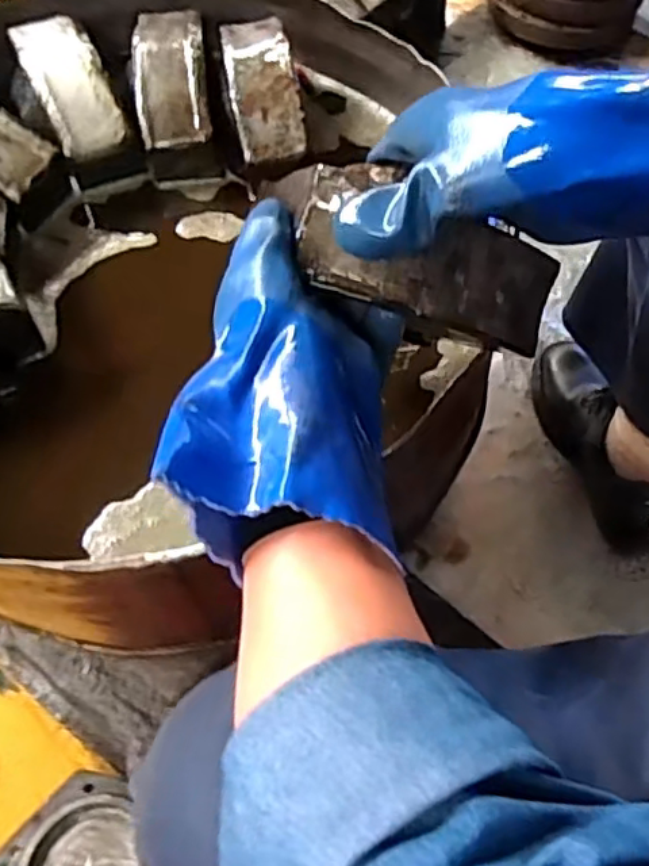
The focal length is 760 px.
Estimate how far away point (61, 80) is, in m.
0.67
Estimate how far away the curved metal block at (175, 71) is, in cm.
68.4
